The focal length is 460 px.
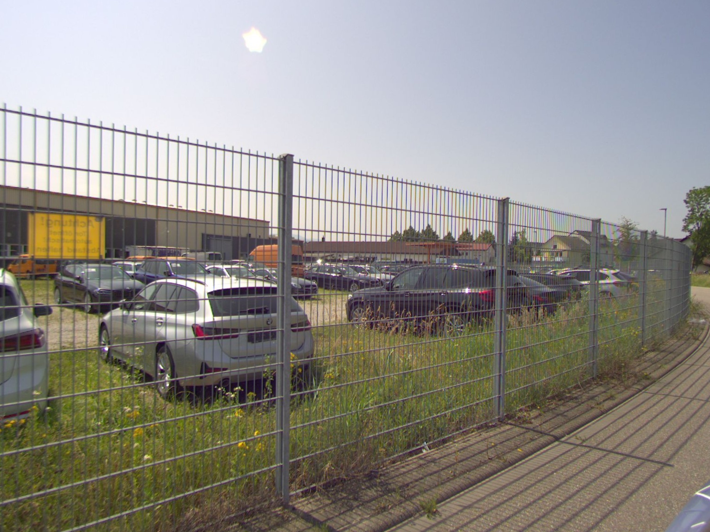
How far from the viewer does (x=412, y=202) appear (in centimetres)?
365

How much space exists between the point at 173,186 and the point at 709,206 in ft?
331

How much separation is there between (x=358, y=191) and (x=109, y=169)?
158 cm

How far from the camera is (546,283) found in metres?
5.14

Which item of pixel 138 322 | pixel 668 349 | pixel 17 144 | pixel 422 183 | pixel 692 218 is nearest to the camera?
pixel 17 144

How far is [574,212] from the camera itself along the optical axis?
220 inches

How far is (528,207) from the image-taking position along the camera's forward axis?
474 centimetres

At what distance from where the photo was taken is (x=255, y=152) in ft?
8.74

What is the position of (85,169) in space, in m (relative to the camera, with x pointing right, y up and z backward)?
(-1.23, 0.42, -2.07)

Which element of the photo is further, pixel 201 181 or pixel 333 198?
pixel 333 198

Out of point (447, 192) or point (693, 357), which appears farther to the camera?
point (693, 357)

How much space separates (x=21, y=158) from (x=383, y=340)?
27.6 ft

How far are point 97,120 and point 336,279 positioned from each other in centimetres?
161

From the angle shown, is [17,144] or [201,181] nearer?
[17,144]

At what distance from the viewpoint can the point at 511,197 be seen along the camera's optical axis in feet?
14.6

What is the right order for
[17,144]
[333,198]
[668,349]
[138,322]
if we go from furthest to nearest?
[668,349], [138,322], [333,198], [17,144]

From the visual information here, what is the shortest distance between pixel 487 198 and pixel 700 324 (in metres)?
11.5

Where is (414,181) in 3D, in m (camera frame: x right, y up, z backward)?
(0.46, 0.63, -3.59)

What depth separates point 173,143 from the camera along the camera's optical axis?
7.75 feet

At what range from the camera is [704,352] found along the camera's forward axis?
28.1 ft

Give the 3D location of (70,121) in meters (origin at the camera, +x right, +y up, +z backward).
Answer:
(-1.31, 0.64, -2.09)

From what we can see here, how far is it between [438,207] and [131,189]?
92.1 inches

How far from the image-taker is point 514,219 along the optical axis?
4436 mm
